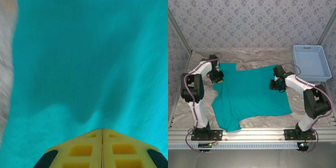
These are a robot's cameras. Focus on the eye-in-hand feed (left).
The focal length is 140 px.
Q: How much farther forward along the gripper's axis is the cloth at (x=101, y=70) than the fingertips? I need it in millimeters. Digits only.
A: 26
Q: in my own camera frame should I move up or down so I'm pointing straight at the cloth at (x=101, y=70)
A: up
